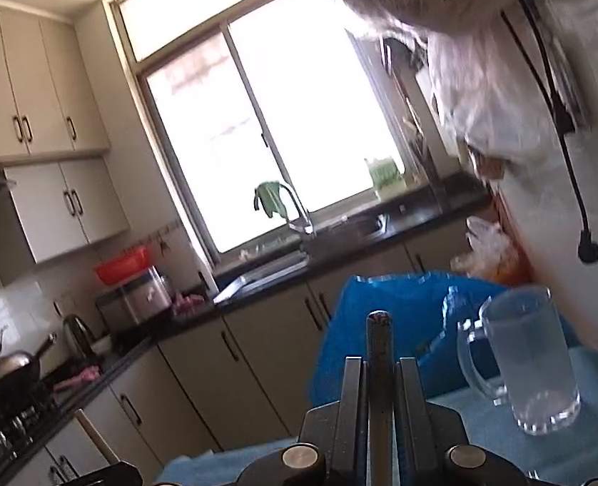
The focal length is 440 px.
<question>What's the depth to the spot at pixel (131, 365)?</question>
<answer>156.6 centimeters</answer>
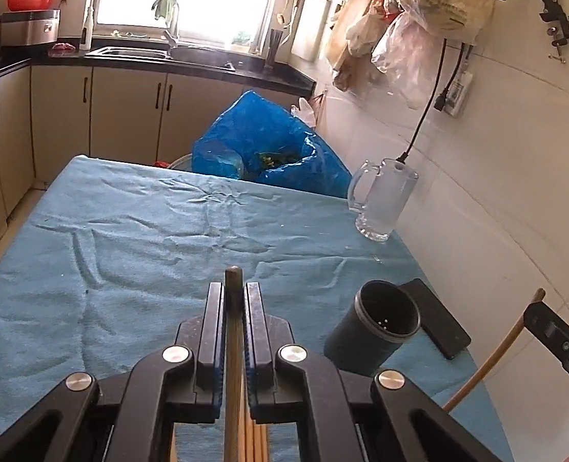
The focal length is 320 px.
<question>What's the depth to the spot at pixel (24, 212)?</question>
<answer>123.8 centimeters</answer>
